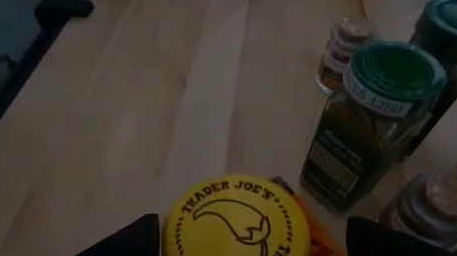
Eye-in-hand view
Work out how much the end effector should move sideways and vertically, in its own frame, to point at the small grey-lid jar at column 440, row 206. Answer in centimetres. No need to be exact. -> The sideways and vertical offset from the gripper's axis to the small grey-lid jar at column 440, row 206 is 10 centimetres right and 2 centimetres down.
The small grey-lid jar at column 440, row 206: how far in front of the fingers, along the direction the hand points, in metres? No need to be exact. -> Around 0.06 metres to go.
